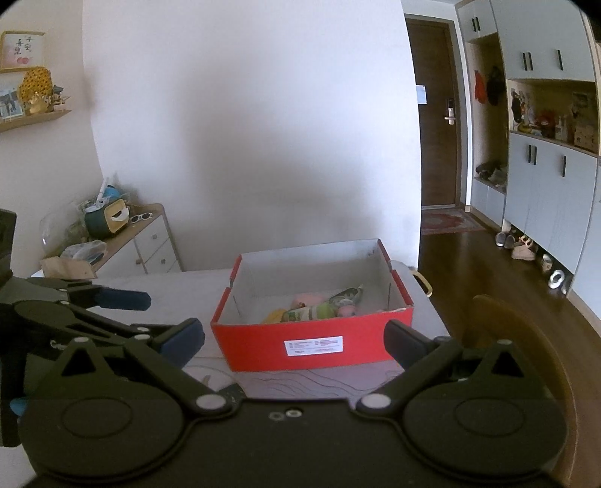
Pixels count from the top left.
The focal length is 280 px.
<question>Distance from camera to point (218, 179) minus distance to point (458, 462): what is it?</question>
<answer>119.4 centimetres</answer>
<question>Which sits further from the lens, point (421, 302) or point (100, 120)?</question>
<answer>Point (100, 120)</answer>
<question>Work out how far point (298, 54) is from point (218, 179).</question>
<answer>67.0 centimetres</answer>
<question>ok so point (298, 54) and point (515, 163), which one is further away from the camera in this shot</question>
<answer>Point (515, 163)</answer>
<question>What is the Euclidean distance between point (515, 163) and point (458, 462)?</question>
<answer>248.5 centimetres</answer>
<question>Find the distance between point (316, 273) and the camera.</question>
<answer>55.8 centimetres</answer>
